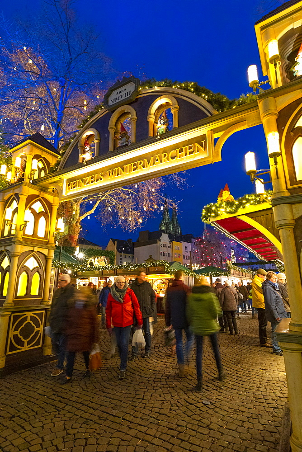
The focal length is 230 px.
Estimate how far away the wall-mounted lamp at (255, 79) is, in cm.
317.2
